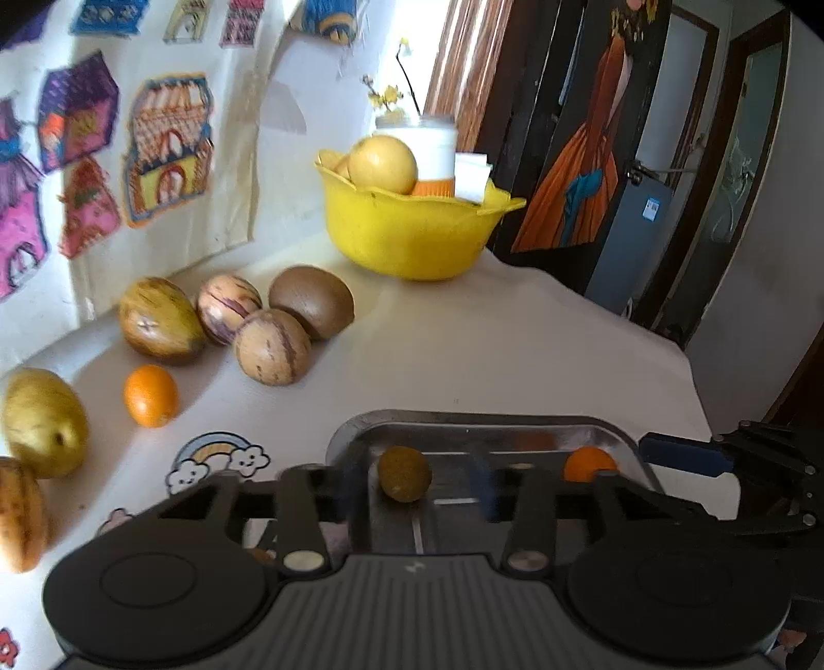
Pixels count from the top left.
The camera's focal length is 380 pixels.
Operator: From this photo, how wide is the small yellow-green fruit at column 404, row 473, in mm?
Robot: It measures about 26 mm.
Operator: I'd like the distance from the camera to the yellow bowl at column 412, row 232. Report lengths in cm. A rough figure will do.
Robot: Around 31 cm.
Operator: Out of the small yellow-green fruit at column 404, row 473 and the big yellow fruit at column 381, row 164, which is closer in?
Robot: The small yellow-green fruit, by the look of it.
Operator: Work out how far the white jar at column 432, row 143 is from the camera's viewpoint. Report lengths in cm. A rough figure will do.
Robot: I'd say 30 cm.
